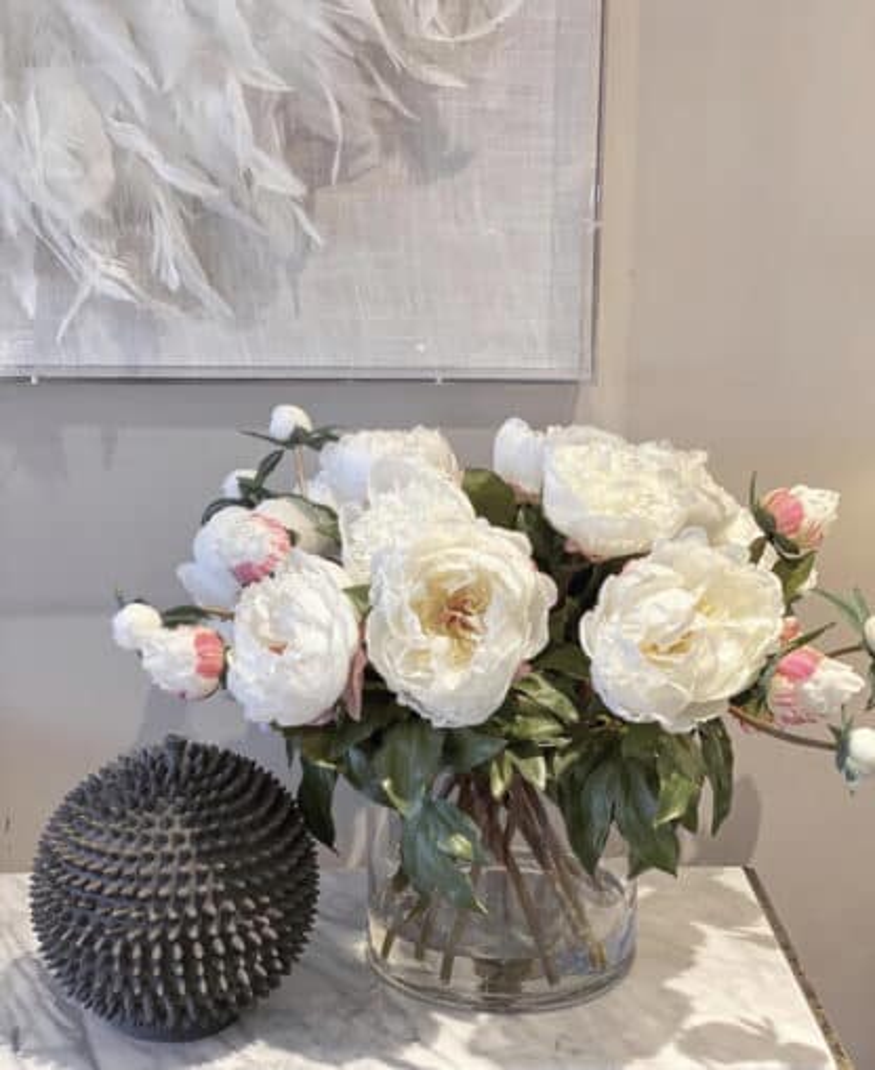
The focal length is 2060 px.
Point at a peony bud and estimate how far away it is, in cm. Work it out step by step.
Pixel: (810, 686)
Endpoints: (766, 698), (857, 673)
Apparent size = √((857 - 766)² + (698 - 673)²) = 94 px
Real size ≈ 6.4 cm
Depth = focal length × real size / apparent size = 2060 × 6.4 / 94 = 140.3 cm
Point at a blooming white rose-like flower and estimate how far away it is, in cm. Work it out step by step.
Pixel: (457, 619)
Endpoints: (421, 715), (489, 526)
Apparent size = √((489 - 421)² + (715 - 526)²) = 201 px
Real size ≈ 13.1 cm
Depth = focal length × real size / apparent size = 2060 × 13.1 / 201 = 134.3 cm
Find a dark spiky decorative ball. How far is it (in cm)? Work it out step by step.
Pixel: (173, 890)
Endpoints: (104, 1016), (247, 759)
Apparent size = √((247 - 104)² + (1016 - 759)²) = 294 px
Real size ≈ 20.6 cm
Depth = focal length × real size / apparent size = 2060 × 20.6 / 294 = 144.3 cm
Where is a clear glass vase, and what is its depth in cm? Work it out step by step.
Pixel: (516, 923)
Endpoints: (369, 917), (634, 917)
Apparent size = 634 - 369 = 265 px
Real size ≈ 19.8 cm
Depth = focal length × real size / apparent size = 2060 × 19.8 / 265 = 153.9 cm
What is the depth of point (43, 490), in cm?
173.5
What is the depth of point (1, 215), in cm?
164.2
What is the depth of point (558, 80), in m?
1.660
